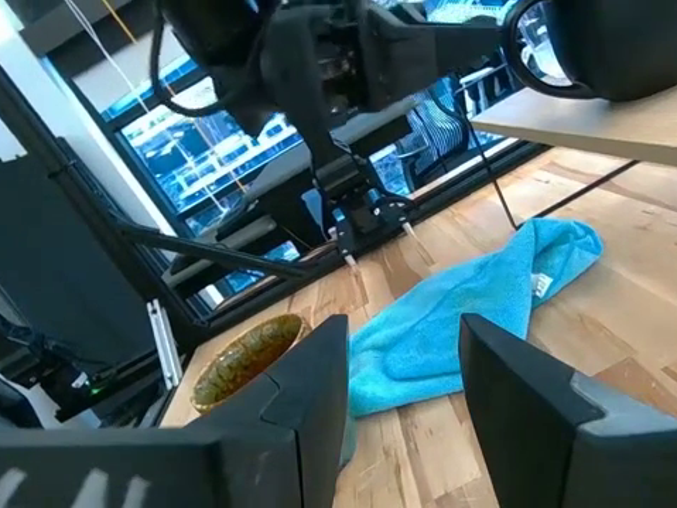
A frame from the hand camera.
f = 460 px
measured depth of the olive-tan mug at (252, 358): 40cm.
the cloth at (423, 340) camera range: 43cm.
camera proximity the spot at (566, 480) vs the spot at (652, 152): The spot at (566, 480).
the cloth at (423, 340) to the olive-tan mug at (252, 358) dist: 16cm.
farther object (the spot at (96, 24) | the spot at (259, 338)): The spot at (96, 24).
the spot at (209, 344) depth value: 81cm.
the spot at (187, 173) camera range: 358cm.
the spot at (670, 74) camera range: 27cm.
